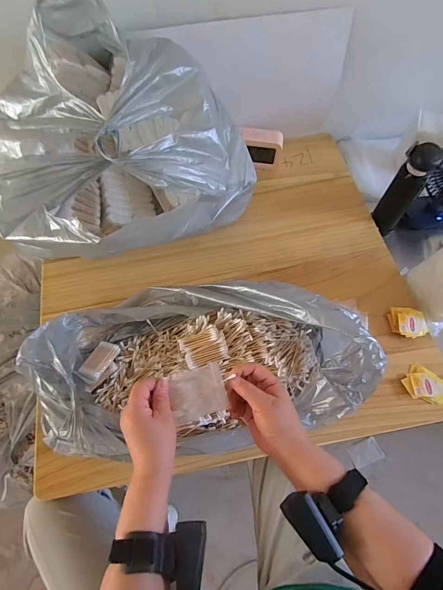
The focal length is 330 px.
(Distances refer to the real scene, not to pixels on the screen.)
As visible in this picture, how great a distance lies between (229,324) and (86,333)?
295mm

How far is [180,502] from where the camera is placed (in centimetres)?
96.1

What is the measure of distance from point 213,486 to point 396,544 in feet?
2.51

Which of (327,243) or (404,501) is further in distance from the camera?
(404,501)

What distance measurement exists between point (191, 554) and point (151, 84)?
64.8 cm

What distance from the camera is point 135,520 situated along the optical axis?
0.34 meters

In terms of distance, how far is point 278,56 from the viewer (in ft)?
2.60

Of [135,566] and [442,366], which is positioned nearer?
[135,566]

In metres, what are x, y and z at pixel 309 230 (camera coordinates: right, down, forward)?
(0.207, -0.150, 0.809)

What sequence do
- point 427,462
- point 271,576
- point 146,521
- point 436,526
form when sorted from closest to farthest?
point 146,521 → point 271,576 → point 436,526 → point 427,462

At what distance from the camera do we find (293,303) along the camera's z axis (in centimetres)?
51.9

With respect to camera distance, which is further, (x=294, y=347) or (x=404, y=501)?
(x=404, y=501)

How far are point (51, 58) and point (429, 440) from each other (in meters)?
1.41

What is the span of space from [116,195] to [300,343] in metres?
0.46

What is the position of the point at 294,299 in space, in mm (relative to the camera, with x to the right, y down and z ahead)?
(115, 9, 534)

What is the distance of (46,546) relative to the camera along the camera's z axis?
0.48 meters

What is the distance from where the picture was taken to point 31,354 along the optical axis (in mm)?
523

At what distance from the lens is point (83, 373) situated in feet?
1.94

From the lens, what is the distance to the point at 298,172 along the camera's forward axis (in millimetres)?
893

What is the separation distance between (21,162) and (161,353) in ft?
1.28

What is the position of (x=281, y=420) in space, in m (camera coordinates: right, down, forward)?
(0.074, 0.158, 0.401)

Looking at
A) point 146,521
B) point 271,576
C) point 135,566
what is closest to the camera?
point 135,566

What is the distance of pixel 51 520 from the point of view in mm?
501
